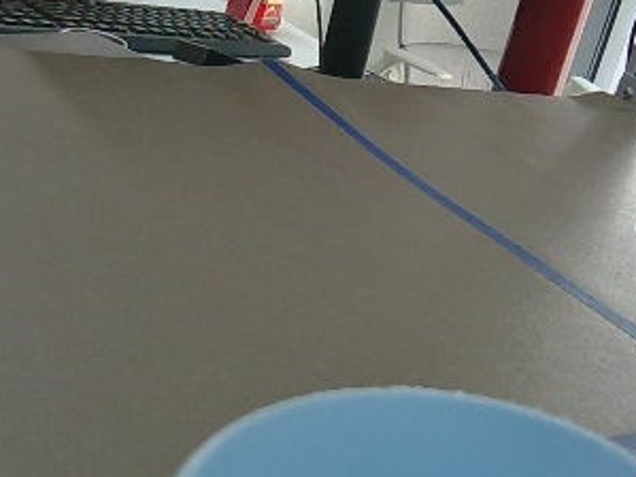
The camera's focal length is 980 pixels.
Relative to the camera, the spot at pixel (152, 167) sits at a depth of 464 mm.
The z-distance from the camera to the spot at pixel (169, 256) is 382 mm.
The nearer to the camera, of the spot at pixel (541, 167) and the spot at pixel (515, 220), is the spot at pixel (515, 220).
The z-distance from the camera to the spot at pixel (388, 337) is 366 mm.
